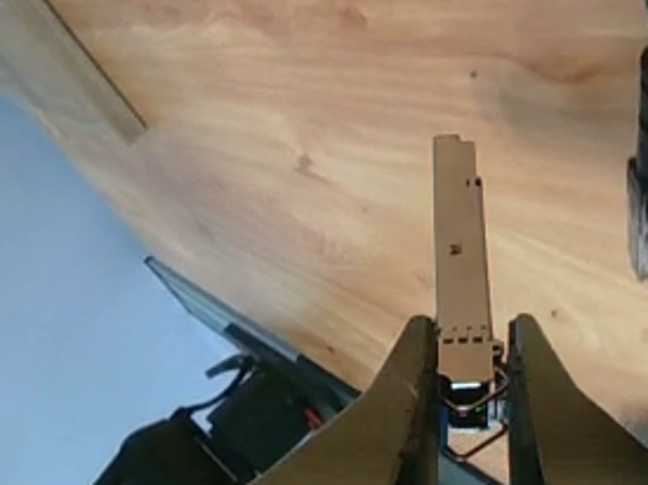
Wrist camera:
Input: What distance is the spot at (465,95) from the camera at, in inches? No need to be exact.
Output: About 7 inches from the camera.
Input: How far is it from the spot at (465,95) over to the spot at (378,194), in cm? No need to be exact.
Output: It comes to 9 centimeters.
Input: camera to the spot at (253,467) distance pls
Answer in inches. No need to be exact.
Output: That's 26 inches.
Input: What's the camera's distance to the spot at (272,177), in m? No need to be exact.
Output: The camera is 0.35 meters from the spot at (272,177).
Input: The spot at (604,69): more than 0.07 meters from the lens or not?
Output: yes
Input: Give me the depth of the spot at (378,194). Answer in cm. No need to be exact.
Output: Around 27 centimeters.
